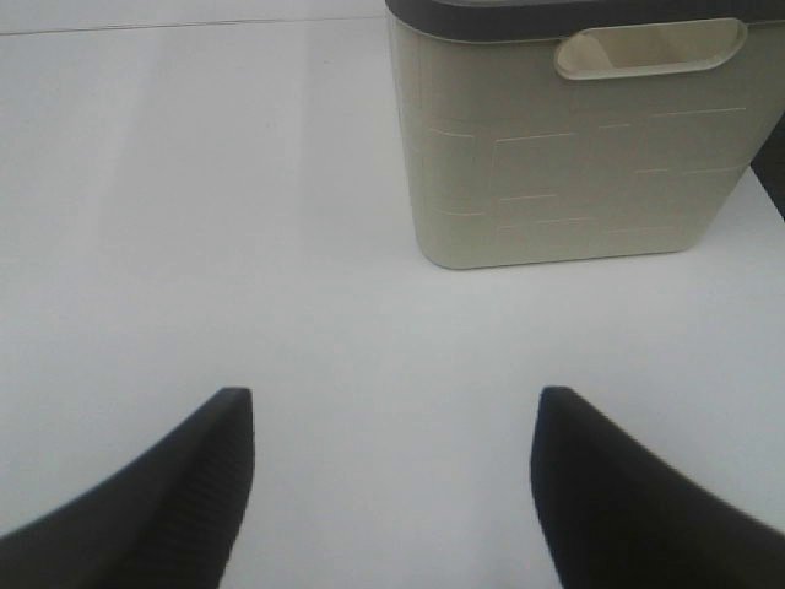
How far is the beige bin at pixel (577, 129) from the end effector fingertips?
258 mm
